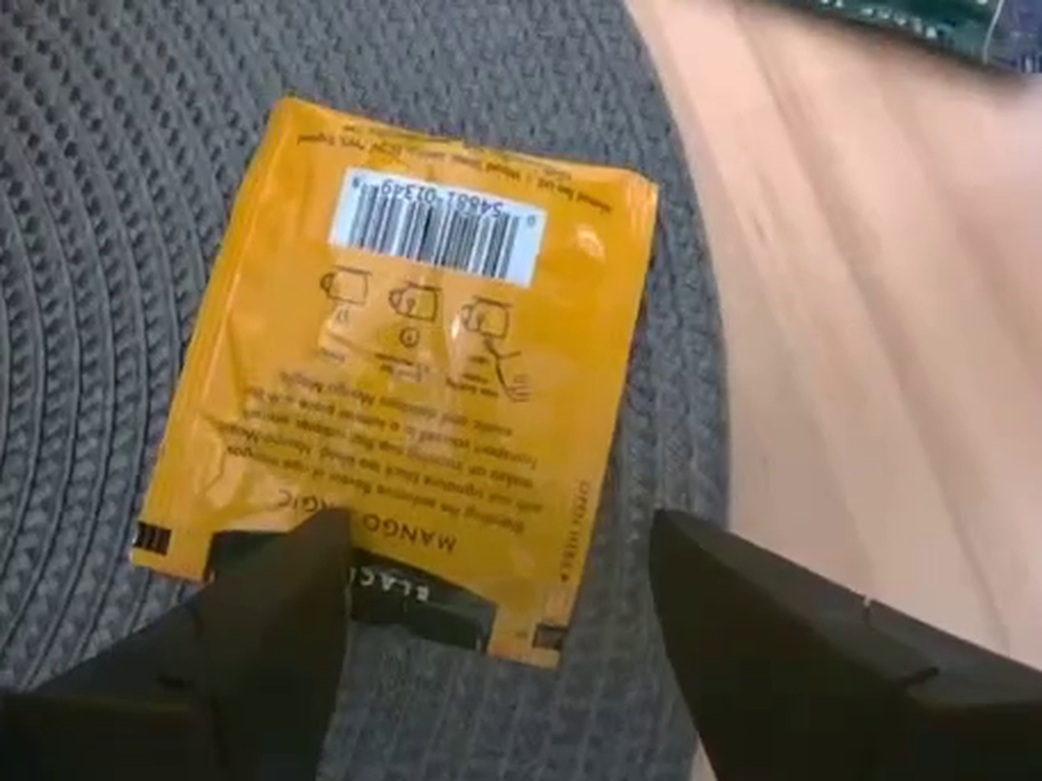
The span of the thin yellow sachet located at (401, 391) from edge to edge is 6.4 centimeters.
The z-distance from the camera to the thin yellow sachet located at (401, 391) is 10.7 centimeters.
